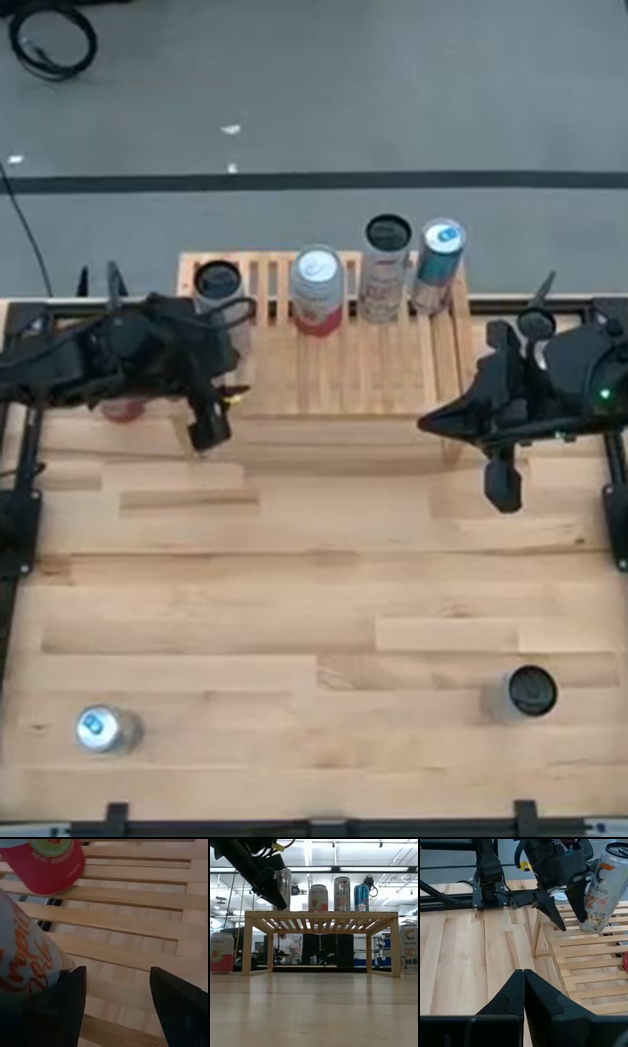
Looking at this photo, what's the depth of the surface at (460,938) in millimeters? 585
Is the camera more than 900mm away from the surface at (457,924)? No.
Depth reading at the surface at (611,1007) in millimeters? 298
How far are the surface at (446,849) and the surface at (517,905) from each other in millimeters? 888
What depth would a depth sensor at the camera report for the surface at (446,849) in millimeters? 976
Is the surface at (517,905) located more distant from the camera compared to the surface at (456,867)? No.
